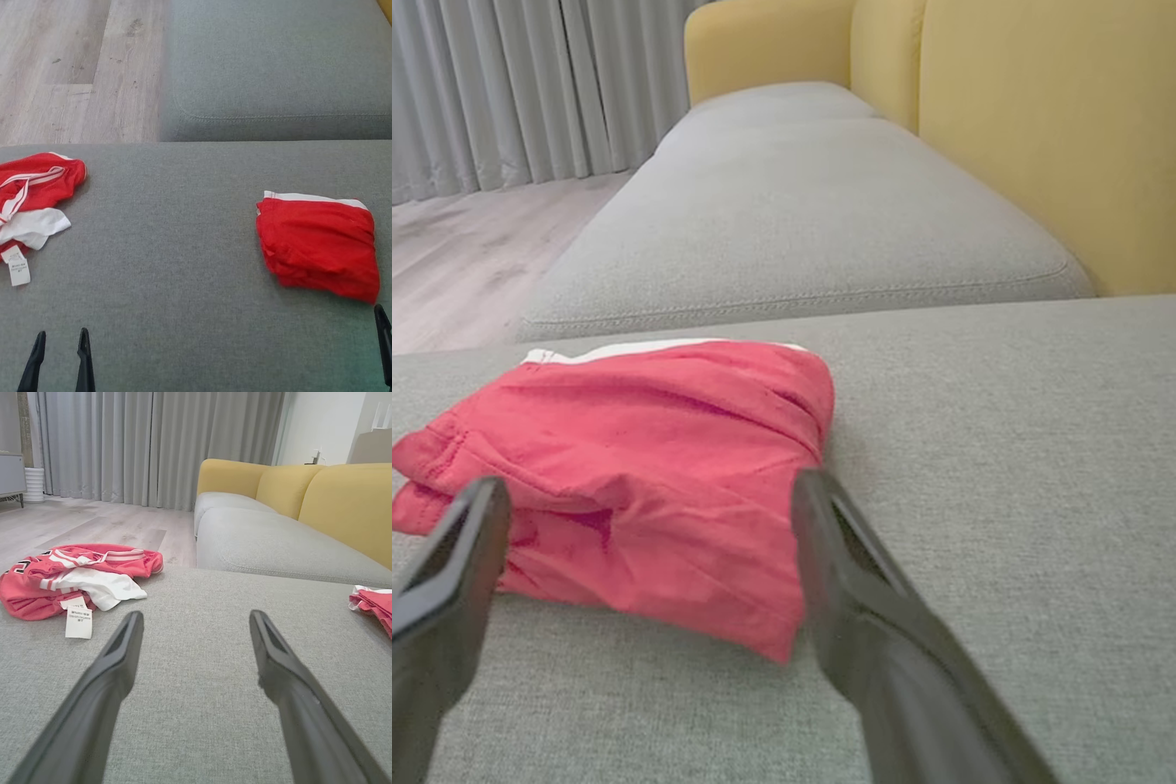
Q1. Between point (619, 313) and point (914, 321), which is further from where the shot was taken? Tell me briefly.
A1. Point (619, 313) is more distant.

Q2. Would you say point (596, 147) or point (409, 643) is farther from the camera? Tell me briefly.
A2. Point (596, 147) is further away.

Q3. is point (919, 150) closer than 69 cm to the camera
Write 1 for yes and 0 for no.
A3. 0

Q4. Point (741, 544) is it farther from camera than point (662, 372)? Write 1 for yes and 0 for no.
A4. 0

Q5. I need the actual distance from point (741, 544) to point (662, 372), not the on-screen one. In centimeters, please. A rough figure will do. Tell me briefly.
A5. About 8 cm, straight-line.

